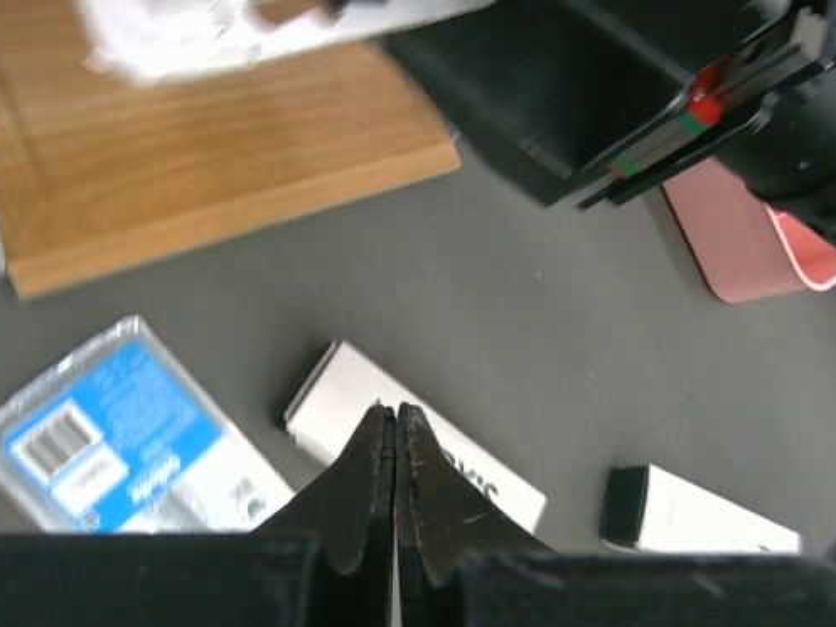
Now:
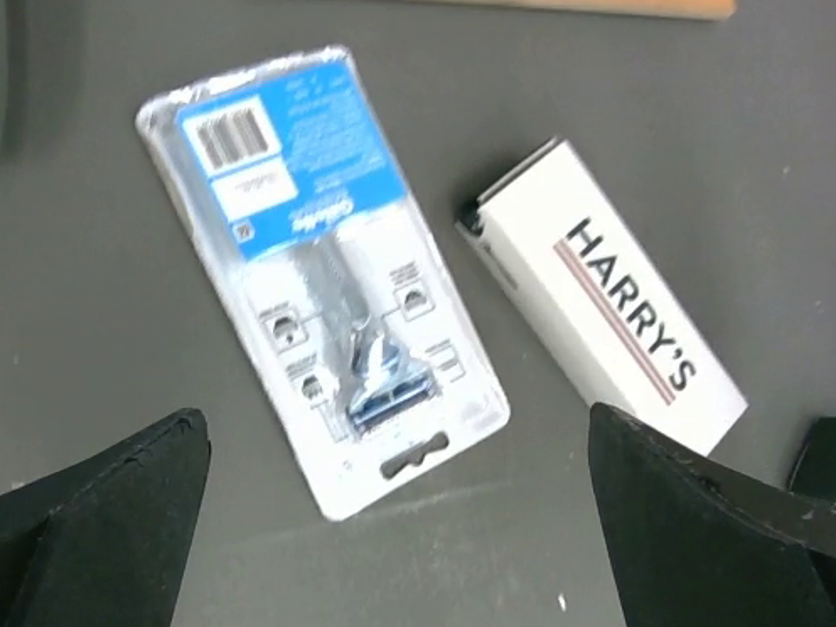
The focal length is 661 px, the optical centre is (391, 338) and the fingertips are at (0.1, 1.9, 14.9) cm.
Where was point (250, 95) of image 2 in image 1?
[63, 400]
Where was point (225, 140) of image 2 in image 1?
[51, 449]
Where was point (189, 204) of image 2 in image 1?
[34, 510]
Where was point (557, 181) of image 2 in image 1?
[345, 379]
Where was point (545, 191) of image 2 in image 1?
[338, 391]
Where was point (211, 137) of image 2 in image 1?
[38, 451]
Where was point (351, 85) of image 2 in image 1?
[150, 356]
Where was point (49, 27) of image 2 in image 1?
out of view
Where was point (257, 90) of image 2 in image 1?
[68, 393]
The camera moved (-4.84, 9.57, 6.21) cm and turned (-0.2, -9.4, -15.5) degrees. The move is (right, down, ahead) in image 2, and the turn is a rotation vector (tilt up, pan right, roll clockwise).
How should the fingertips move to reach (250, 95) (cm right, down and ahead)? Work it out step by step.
Match in image 1: (63, 400)
Lens distortion: small
Without the rotation = (63, 400) rotated by (0.2, 9.4, 15.5) degrees = (184, 324)
Disparity in y = 324 - 95 = 229 px
Pixels from centre = 324 - 338 = -14 px
Depth = (focal length × move down - pixels from centre × move ahead) / disparity = (661 × 9.57 - (-14) × 6.21) / 229 = (6325.77 - (-86.94)) / 229 = 6412.71 / 229 = 28.0 cm
Right of the camera = (x - centre x) × depth / focal length = (250 - 391) × 28.0 / 661 = -6.0 cm
Down from the camera = (y - centre y) × depth / focal length = (95 - 338) × 28.0 / 661 = -10.3 cm
Offset = (right, down, depth) - fingertips = (-6.0, -10.3, 28.0) - (0.1, 1.9, 14.9) = (-6.1, -12.2, 13.1) cm
Between the fingers? no
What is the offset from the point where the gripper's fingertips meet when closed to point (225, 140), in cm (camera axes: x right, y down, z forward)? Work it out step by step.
Match in image 1: (51, 449)
Lens distortion: small
Without the rotation = (51, 449) rotated by (0.2, 9.4, 15.5) degrees = (162, 365)
Disparity in y = 365 - 140 = 225 px
Pixels from centre = 365 - 338 = 27 px
Depth = (focal length × move down - pixels from centre × move ahead) / disparity = (661 × 9.57 - 27 × 6.21) / 225 = (6325.77 - 167.67) / 225 = 6158.1 / 225 = 27.4 cm
Right of the camera = (x - centre x) × depth / focal length = (225 - 391) × 27.4 / 661 = -6.9 cm
Down from the camera = (y - centre y) × depth / focal length = (140 - 338) × 27.4 / 661 = -8.2 cm
Offset = (right, down, depth) - fingertips = (-6.9, -8.2, 27.4) - (0.1, 1.9, 14.9) = (-7.0, -10.1, 12.5) cm
Between the fingers? no
